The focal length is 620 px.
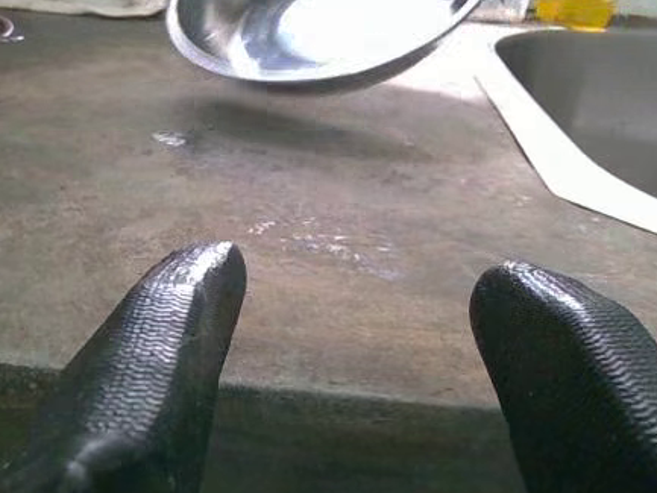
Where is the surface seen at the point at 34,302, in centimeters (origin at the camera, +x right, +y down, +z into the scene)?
(-7.1, 1.3, 14.9)

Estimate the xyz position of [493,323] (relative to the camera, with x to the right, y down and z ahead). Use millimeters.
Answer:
(27, 12, 101)

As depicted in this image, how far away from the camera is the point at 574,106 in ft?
1.877

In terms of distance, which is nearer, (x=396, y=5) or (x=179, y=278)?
(x=179, y=278)

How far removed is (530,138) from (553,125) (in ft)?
0.093

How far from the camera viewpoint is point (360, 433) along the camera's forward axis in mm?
132

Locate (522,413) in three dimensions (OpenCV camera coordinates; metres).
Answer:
(0.027, 0.023, 0.088)

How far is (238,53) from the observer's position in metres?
0.289

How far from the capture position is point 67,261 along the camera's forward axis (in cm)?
16.6

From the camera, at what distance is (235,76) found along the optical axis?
0.246 metres

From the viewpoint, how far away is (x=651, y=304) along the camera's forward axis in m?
0.163

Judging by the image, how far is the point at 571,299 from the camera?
3.22 inches

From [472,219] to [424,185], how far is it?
0.095ft

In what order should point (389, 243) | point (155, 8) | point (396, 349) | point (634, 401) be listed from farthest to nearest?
point (155, 8), point (389, 243), point (396, 349), point (634, 401)

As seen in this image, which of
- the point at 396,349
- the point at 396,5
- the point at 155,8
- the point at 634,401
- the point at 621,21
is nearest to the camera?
the point at 634,401

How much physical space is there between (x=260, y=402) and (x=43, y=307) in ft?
0.196

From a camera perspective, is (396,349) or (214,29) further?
(214,29)

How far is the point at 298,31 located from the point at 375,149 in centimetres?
8.4

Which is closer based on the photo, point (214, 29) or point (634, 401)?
point (634, 401)

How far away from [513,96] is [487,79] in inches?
1.30

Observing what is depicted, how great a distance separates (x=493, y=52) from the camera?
439 mm

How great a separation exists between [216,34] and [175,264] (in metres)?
0.229

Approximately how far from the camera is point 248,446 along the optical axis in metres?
0.135
